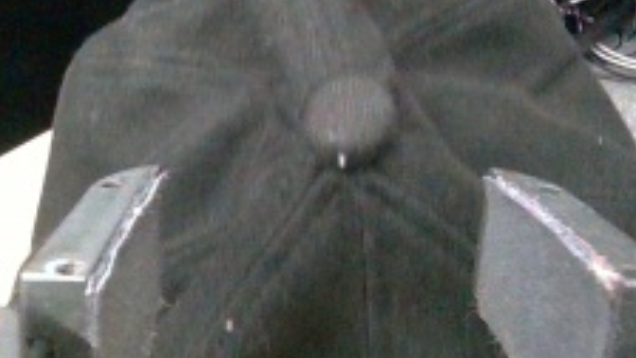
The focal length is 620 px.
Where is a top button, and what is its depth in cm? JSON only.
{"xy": [347, 117], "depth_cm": 13.0}
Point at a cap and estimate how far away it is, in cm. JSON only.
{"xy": [342, 177], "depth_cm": 13.0}
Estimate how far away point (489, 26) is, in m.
0.180
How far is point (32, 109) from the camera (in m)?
1.243
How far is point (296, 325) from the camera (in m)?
0.137
